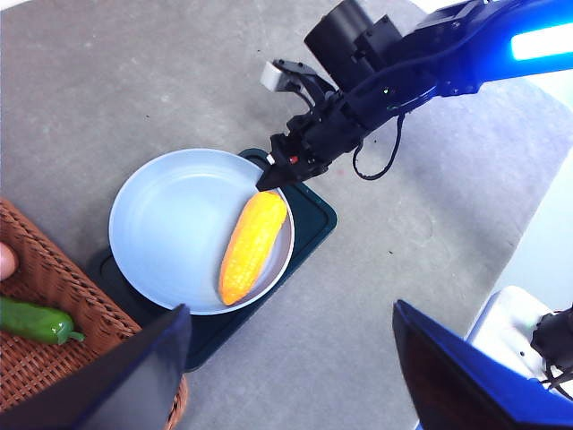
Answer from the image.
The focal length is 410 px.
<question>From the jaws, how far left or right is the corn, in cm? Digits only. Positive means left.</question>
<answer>+4.6</answer>
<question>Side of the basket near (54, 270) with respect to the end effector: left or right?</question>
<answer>left</answer>
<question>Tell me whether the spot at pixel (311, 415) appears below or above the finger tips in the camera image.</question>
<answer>Below</answer>
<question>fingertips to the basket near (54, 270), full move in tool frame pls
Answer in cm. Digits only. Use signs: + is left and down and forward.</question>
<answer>[+22.1, +10.7, +22.9]</answer>
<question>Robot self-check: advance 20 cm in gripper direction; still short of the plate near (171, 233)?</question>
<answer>Yes</answer>
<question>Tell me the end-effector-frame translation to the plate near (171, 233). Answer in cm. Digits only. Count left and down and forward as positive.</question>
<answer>[+14.5, +11.7, +33.8]</answer>
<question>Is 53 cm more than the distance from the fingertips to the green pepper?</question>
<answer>Yes</answer>
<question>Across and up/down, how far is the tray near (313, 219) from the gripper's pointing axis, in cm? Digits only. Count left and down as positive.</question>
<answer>[-2.6, +12.1]</answer>
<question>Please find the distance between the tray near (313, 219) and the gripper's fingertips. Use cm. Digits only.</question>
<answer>41.2</answer>
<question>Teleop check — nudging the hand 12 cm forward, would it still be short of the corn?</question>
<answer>Yes</answer>
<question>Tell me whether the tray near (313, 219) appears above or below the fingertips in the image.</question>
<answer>Above</answer>
